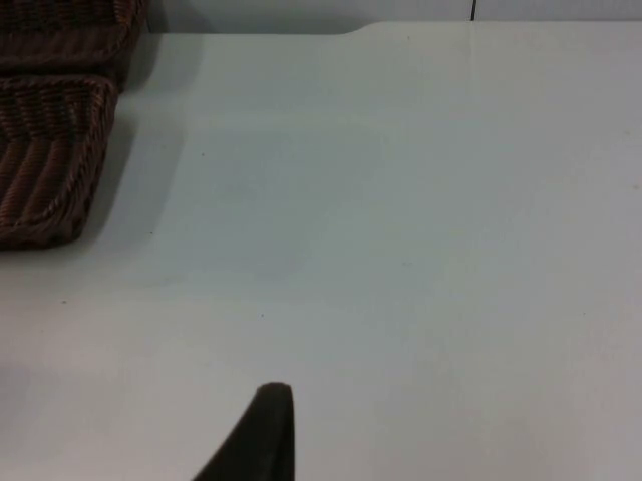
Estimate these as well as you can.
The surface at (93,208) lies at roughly 0.555 m from the camera.
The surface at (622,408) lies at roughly 0.403 m from the camera.
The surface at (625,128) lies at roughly 0.581 m from the camera.
